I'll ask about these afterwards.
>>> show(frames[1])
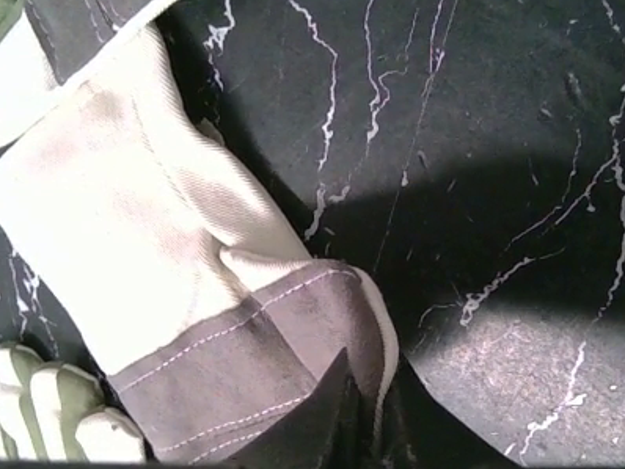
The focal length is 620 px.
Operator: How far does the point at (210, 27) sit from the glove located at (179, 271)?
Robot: about 0.069 meters
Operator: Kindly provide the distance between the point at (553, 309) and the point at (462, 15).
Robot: about 0.068 meters
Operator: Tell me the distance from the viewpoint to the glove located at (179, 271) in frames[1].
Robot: about 0.188 meters
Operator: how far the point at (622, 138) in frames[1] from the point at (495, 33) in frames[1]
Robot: about 0.034 meters
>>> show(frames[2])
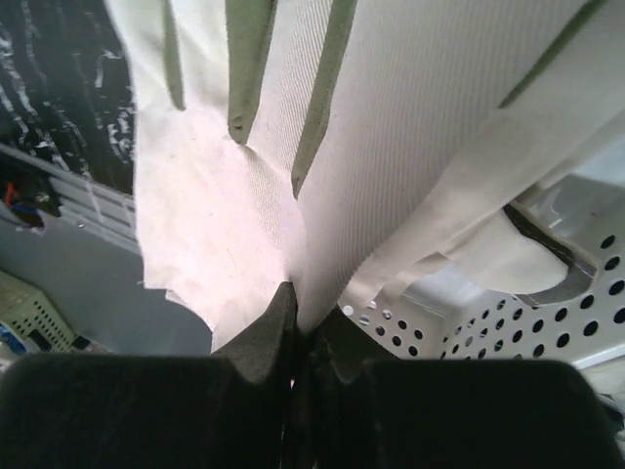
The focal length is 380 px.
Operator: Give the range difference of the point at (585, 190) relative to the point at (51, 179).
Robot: about -0.241 meters
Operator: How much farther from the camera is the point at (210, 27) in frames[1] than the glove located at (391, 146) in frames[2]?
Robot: 0.070 meters
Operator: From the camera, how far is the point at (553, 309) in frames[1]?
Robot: about 0.137 meters
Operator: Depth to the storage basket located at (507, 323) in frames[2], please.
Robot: about 0.223 meters
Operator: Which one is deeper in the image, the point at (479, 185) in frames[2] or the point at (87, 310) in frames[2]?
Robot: the point at (87, 310) in frames[2]
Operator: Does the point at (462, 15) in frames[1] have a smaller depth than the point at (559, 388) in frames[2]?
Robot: no
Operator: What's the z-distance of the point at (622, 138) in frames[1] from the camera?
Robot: about 0.117 meters
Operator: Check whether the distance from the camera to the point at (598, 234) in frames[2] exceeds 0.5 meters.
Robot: no
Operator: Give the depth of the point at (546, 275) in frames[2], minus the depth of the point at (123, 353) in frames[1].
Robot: -0.035 meters
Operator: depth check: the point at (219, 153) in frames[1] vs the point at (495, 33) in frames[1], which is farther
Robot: the point at (219, 153) in frames[1]
